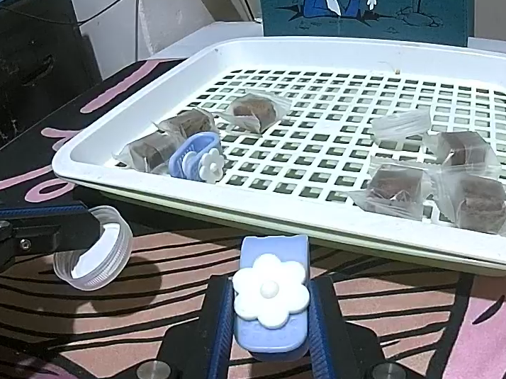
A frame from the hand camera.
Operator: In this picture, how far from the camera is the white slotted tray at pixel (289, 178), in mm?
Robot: Around 261 mm.
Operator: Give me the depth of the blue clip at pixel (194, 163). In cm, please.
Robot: The blue clip at pixel (194, 163) sits about 25.3 cm away.
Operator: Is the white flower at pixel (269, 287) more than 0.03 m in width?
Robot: No
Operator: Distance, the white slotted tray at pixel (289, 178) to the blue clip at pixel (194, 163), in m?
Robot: It comes to 0.057 m.
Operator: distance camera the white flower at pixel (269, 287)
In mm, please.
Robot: 117 mm, roughly.
